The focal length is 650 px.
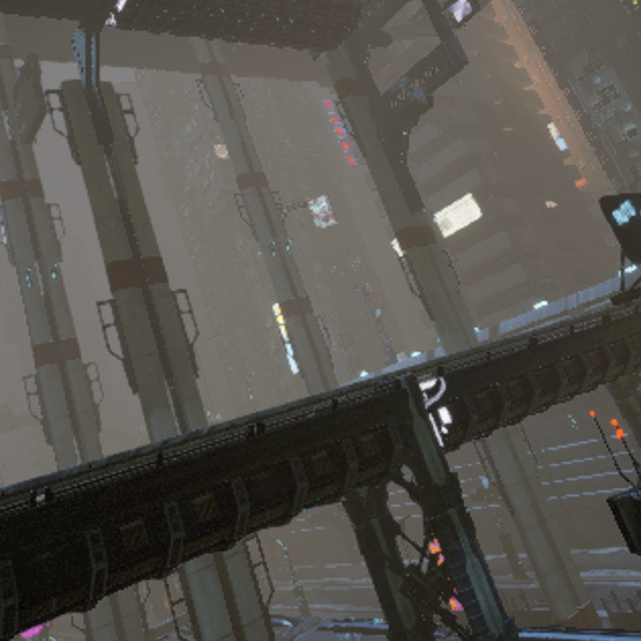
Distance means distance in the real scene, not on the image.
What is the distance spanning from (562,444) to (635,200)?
2682cm

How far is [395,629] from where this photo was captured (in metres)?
16.8

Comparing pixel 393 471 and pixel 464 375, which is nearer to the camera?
pixel 393 471

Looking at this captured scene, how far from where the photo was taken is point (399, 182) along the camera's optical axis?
3374 centimetres

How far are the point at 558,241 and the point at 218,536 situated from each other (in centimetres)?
5584

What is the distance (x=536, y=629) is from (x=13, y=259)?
26740 millimetres

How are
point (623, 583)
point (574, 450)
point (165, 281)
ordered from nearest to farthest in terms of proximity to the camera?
point (165, 281), point (623, 583), point (574, 450)

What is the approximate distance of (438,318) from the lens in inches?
1280

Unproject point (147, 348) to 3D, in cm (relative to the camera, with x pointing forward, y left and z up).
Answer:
(2279, 615, -92)

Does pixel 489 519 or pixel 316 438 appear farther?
pixel 489 519

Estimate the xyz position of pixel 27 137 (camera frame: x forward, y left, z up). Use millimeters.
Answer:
(32102, 15610, 9734)

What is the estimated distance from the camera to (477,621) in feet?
49.1

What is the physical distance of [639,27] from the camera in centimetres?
4676

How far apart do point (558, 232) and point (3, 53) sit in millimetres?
48920

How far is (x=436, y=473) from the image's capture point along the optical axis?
1570 cm

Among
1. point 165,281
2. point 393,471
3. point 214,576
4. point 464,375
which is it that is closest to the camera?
point 393,471

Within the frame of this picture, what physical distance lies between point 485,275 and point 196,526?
52.1m

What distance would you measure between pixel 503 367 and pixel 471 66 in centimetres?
5411

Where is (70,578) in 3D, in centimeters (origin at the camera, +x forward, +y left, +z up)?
(1013, 381, -382)

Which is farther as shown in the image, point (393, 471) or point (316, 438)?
point (393, 471)

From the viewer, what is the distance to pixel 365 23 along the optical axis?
36444 millimetres

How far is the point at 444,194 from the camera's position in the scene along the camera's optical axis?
198 feet

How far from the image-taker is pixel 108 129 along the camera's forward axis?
76.7 ft
